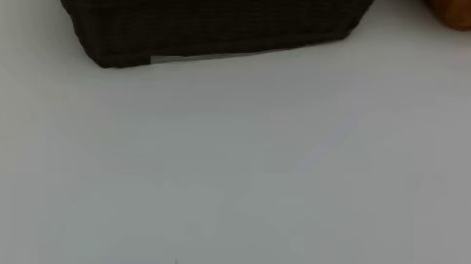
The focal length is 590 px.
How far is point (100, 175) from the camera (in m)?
0.45
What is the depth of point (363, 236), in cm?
43.0
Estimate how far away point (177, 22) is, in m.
0.47
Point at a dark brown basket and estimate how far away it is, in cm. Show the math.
Pixel: (127, 24)
Edge pixels: (74, 26), (354, 26)
Size in the image = 354 − 74 = 280 px
True size ≈ 23.8 cm
Distance from the camera = focal length × true size / size in the image = 590 × 23.8 / 280 = 50.1 cm
